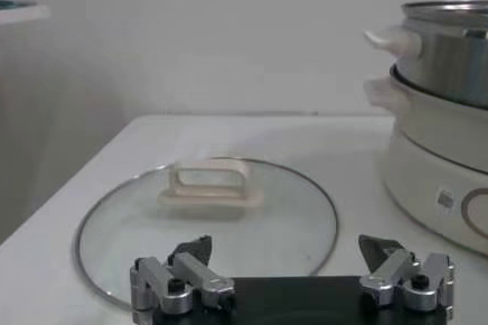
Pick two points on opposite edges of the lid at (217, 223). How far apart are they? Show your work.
Real size: about 28.3 cm
Opposite edges: (74, 250), (331, 202)
Size in the image = sqrt((331 - 74)^2 + (250 - 202)^2) = 261 px
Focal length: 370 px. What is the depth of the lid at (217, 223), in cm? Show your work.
Distance from the camera = focal length * real size / size in the image = 370 * 28.3 / 261 = 40.1 cm
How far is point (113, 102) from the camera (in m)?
0.738
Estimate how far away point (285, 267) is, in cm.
34.8
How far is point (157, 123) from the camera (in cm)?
69.4
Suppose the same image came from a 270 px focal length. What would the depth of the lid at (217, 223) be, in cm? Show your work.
Distance from the camera = focal length * real size / size in the image = 270 * 28.3 / 261 = 29.3 cm
